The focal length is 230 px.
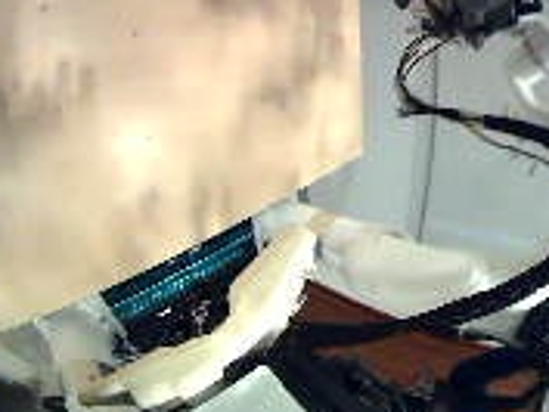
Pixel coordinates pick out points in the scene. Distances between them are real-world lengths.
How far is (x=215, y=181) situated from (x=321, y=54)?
0.387m

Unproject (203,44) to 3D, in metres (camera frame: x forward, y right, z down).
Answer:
(0.288, -0.115, -0.227)

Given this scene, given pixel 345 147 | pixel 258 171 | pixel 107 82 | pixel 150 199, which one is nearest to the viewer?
pixel 107 82

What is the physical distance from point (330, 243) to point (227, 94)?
320 mm

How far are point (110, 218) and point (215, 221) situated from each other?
0.171m

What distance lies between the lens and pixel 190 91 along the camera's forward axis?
0.305 metres

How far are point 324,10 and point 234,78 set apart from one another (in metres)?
0.333

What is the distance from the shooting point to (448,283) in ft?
0.973

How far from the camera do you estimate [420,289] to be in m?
0.326

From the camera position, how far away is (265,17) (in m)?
0.335

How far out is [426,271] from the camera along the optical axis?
1.050 ft

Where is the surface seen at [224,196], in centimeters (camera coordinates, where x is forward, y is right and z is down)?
(41.1, -8.5, -1.4)

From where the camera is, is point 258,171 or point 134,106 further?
point 258,171

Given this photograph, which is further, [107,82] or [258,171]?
[258,171]

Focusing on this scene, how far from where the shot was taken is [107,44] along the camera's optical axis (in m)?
0.205

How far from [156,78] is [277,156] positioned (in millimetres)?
273

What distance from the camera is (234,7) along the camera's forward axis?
0.954 ft

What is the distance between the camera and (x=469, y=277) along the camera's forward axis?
10.86 inches

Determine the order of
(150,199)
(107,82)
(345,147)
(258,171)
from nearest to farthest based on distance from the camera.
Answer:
(107,82) → (150,199) → (258,171) → (345,147)

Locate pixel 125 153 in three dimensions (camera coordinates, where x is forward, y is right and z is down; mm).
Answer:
(275, -193, -56)

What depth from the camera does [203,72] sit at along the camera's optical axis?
30.6 cm

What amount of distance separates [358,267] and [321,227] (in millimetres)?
108

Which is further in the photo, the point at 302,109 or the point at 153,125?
the point at 302,109
